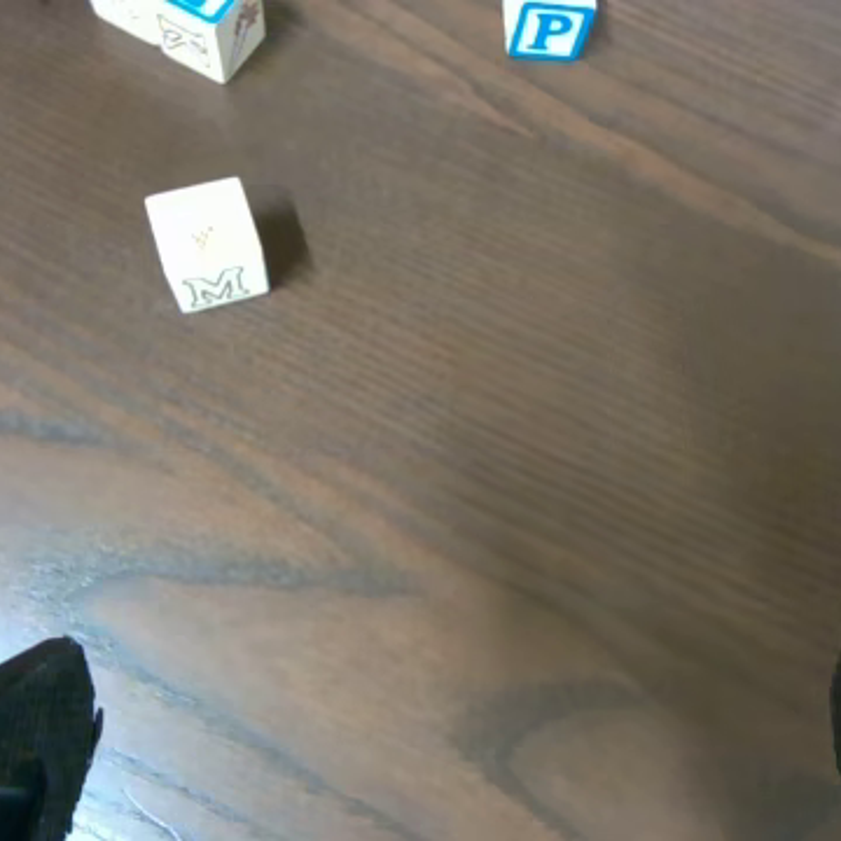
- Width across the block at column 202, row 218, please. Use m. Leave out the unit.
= 0.030
